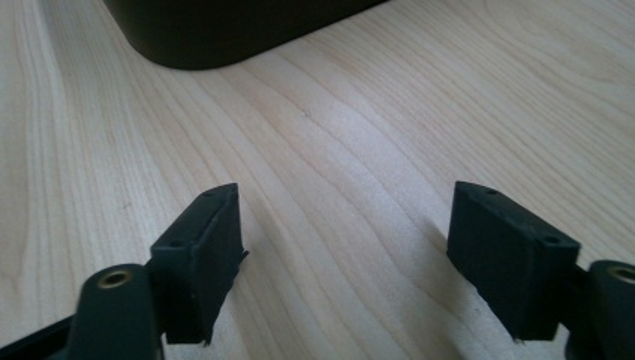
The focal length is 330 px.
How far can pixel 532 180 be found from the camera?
0.117 m

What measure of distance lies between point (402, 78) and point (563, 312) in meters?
0.107

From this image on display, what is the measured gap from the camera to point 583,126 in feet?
0.419

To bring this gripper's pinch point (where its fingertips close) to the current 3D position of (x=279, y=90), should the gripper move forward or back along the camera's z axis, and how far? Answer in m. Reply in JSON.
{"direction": "forward", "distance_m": 0.028}

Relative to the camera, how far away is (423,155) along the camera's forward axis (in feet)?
0.403

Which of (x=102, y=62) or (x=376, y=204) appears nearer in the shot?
(x=376, y=204)

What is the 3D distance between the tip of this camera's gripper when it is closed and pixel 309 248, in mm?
20

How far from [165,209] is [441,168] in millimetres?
100

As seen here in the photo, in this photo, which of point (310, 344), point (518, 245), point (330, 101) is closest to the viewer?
point (518, 245)

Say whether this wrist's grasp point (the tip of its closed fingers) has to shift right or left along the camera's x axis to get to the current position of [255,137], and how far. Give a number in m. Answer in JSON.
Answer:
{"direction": "left", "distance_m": 0.033}

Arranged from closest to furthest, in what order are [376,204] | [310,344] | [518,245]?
[518,245] → [310,344] → [376,204]

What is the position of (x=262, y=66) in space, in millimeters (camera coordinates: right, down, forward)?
(-25, -51, 148)

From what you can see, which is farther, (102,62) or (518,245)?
(102,62)

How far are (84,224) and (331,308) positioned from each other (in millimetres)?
90

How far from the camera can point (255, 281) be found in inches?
4.00

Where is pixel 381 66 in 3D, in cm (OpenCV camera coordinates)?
(2.9, -5.1, 14.7)

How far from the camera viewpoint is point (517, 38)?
0.506ft

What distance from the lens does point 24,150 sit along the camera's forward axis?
0.128 meters

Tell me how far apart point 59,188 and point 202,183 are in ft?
0.177

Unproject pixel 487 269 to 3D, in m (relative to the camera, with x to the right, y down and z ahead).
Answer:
(0.039, 0.020, 0.074)

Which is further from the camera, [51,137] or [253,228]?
[51,137]

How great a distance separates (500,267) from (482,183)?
0.054 metres

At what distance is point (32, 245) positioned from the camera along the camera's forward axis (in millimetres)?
109

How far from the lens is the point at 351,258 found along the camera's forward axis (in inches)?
4.11

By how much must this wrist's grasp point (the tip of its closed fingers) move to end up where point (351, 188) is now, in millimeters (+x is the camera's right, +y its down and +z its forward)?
(3, -4, 4)

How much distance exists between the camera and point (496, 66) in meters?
0.145

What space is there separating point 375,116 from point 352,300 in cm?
7.2
